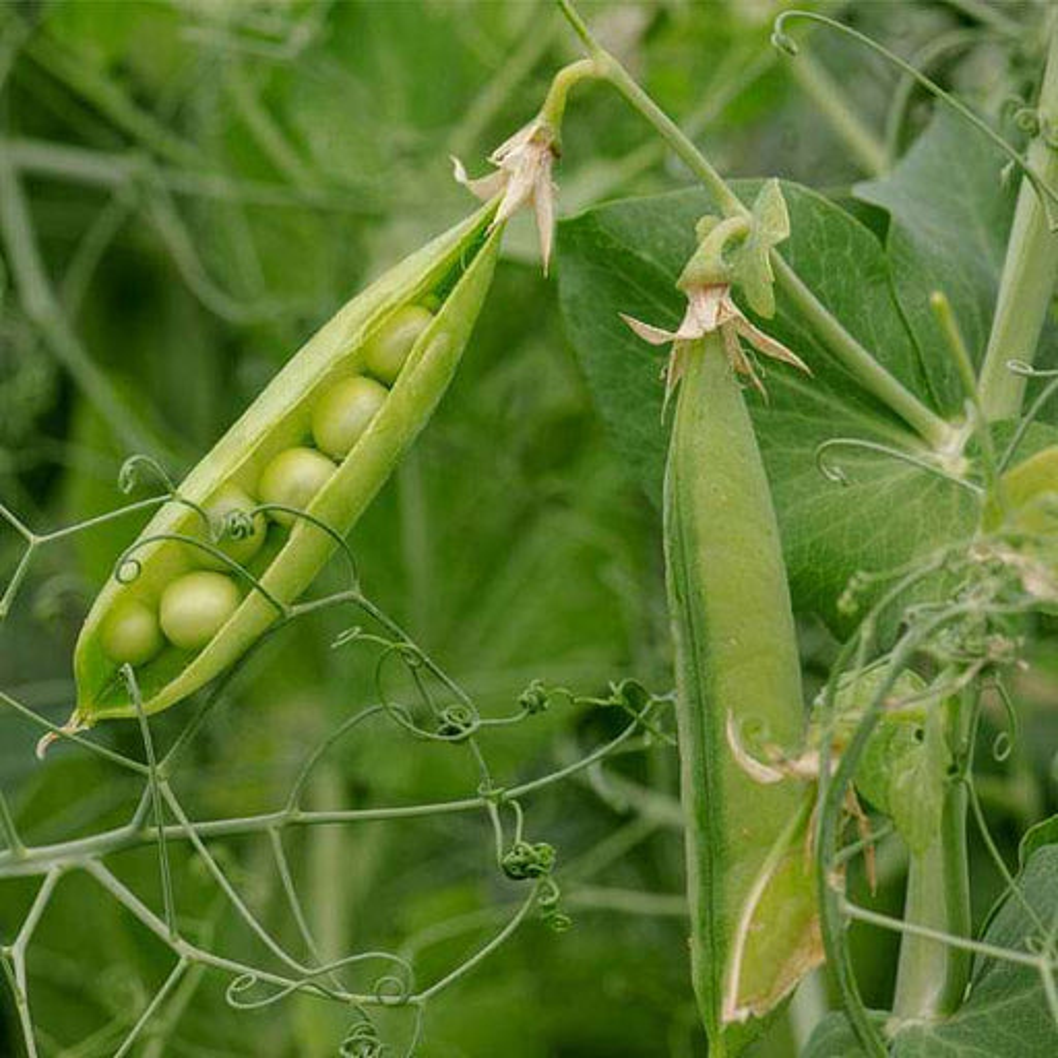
estimated width of the open pea pod at (282, 432): 1.8 centimeters.
max dimension of the open pea pod at (282, 432): 7.6 centimeters.
more distant of the broad green leaf at (796, 403) / the green pea at (747, 699): The broad green leaf.
